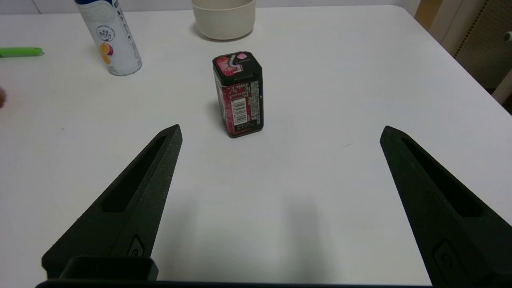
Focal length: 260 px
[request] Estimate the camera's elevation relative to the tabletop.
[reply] The camera is at 210 millimetres.
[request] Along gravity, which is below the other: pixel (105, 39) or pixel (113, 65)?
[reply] Pixel (113, 65) is lower.
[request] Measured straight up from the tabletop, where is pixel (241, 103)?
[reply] It's 50 millimetres up.
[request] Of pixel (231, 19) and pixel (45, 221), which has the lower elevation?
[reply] Pixel (45, 221) is lower.
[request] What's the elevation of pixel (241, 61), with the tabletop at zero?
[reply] It's 83 millimetres up.
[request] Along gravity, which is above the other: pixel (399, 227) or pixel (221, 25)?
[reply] It's pixel (221, 25).
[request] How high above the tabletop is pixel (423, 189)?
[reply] It's 133 millimetres up.
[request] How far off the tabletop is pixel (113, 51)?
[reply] It's 41 millimetres up.
